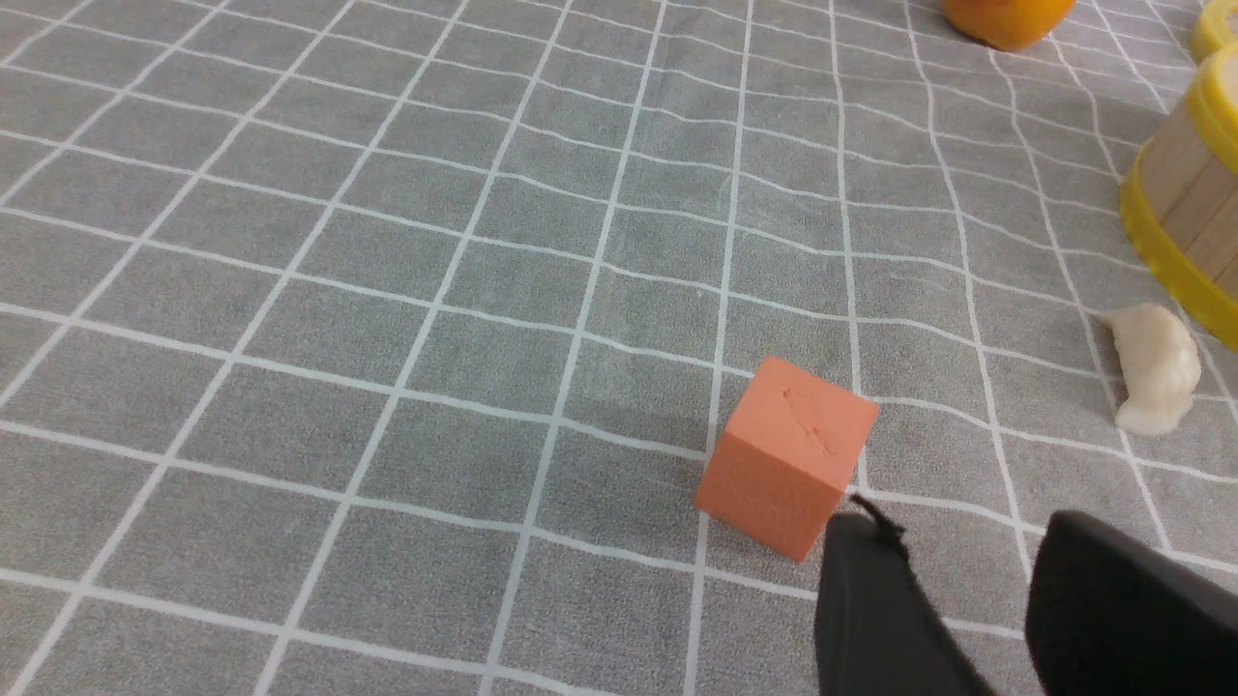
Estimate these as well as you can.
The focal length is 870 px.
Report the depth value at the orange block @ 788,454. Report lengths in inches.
About 8.9 in.
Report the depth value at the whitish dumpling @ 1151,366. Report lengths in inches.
About 12.2 in.
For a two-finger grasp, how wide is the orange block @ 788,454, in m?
About 0.034 m.
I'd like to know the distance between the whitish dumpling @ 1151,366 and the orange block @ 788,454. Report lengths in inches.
About 6.6 in.
